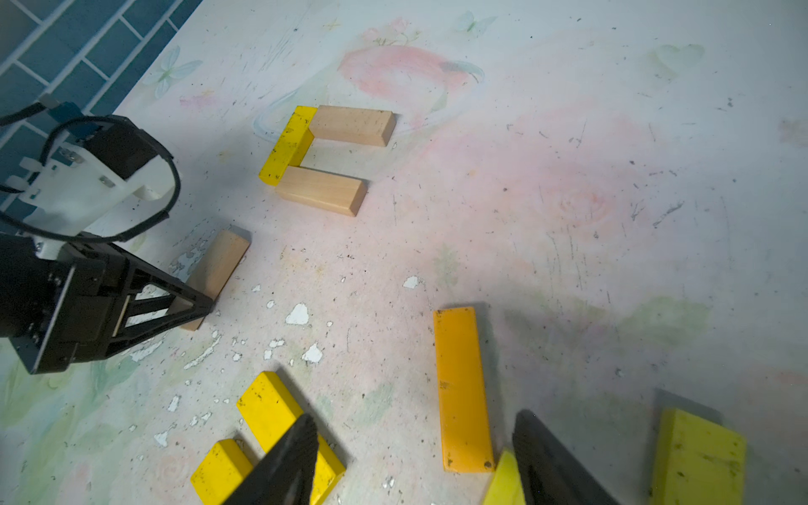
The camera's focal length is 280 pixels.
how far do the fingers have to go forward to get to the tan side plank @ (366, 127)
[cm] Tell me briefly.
24.6cm forward.
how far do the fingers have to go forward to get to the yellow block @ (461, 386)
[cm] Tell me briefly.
6.5cm forward.
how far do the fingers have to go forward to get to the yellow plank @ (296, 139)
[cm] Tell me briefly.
26.2cm forward.
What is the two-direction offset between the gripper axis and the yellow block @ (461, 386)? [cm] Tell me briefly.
Move the gripper 3.3cm right and 5.9cm down.
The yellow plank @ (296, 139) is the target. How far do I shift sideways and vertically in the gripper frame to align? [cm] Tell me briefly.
Move the gripper 12.1cm left and 6.0cm up.
